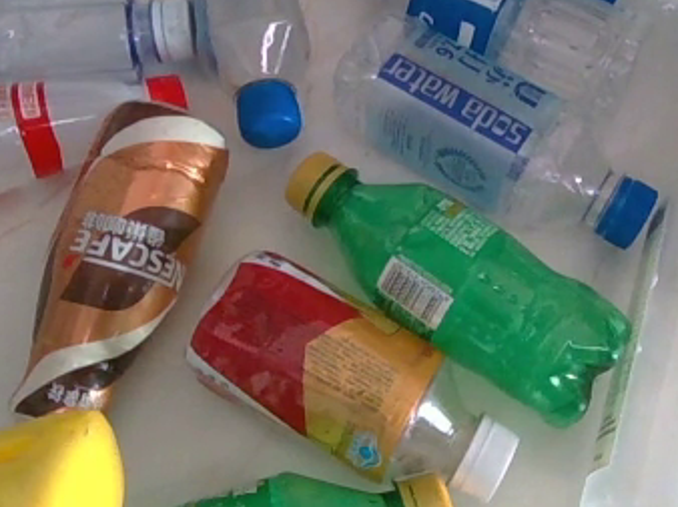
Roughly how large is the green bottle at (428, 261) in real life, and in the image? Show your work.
True span ≈ 15.6 cm
Edges: (296, 173), (598, 374)
Span in the image = √((598 - 296)² + (374 - 173)²) = 363 px
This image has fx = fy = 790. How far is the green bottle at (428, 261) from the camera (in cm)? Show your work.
Distance from the camera = focal length × true span / span in the image = 790 × 15.6 / 363 = 34.0 cm
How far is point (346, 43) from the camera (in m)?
0.446
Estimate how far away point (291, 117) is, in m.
0.379
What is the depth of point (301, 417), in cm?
29.5
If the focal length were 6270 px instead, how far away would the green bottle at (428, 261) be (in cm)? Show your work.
Distance from the camera = focal length × true span / span in the image = 6270 × 15.6 / 363 = 269.5 cm
